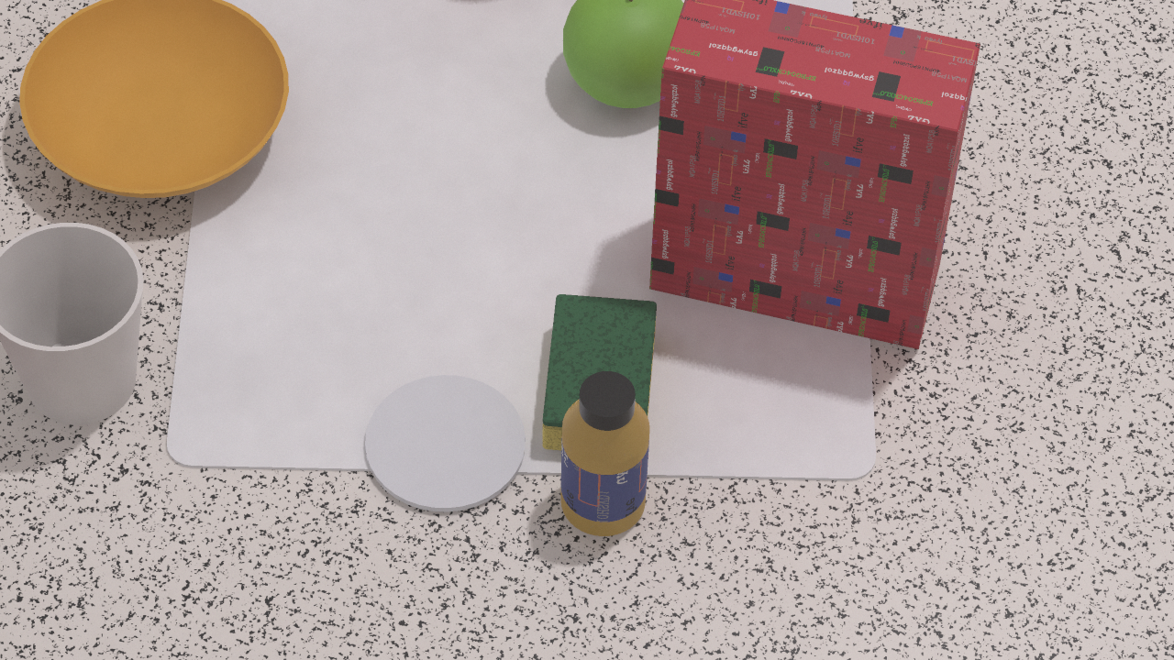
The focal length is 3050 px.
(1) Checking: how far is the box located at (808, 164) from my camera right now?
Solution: The depth is 1.67 m.
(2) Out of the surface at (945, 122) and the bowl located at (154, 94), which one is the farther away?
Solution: I think the bowl located at (154, 94).
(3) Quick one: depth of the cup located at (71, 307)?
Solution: The cup located at (71, 307) sits about 1.76 m away.
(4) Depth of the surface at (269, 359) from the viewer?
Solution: Somewhere near 1.77 m.
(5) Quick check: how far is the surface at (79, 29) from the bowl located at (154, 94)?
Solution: Estimated: 0.06 m.
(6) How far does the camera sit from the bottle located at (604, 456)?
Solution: The depth is 1.64 m.
